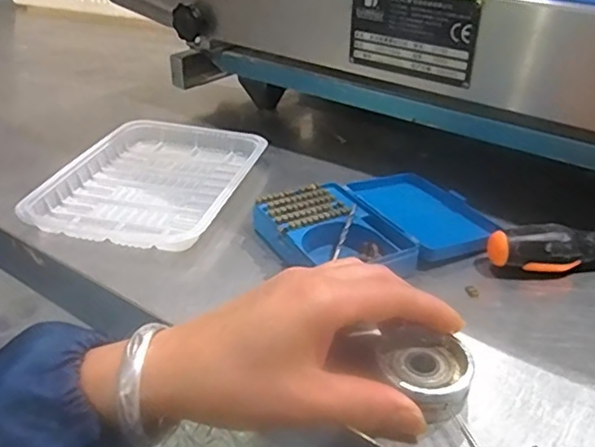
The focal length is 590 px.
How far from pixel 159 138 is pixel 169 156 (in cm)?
2.5

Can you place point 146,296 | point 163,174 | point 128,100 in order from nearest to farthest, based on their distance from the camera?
point 146,296
point 163,174
point 128,100

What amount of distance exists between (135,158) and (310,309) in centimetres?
31.7

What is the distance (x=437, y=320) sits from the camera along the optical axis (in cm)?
29.6

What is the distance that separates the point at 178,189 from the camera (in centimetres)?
47.6

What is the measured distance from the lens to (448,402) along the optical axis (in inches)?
10.84

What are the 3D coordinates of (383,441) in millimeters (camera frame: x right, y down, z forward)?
(39, 99, 269)

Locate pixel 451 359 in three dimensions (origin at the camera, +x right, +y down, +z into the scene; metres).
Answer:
(0.077, 0.068, 0.294)

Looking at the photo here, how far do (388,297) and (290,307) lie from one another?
1.95 inches

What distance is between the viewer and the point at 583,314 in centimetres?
35.5

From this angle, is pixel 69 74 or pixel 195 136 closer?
pixel 195 136

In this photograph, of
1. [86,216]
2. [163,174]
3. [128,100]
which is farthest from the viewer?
[128,100]

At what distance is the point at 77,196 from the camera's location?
1.504 feet

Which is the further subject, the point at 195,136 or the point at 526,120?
the point at 195,136

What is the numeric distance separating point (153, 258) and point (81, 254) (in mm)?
51

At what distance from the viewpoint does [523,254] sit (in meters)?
0.375

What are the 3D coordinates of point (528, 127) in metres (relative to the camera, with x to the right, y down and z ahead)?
(0.186, -0.077, 0.470)

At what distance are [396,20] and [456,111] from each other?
92mm

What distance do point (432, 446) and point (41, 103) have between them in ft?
1.955

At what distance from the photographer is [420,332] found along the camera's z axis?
30.9cm

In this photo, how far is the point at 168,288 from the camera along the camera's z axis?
36.6 cm

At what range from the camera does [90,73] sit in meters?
0.742

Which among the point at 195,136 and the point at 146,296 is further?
the point at 195,136
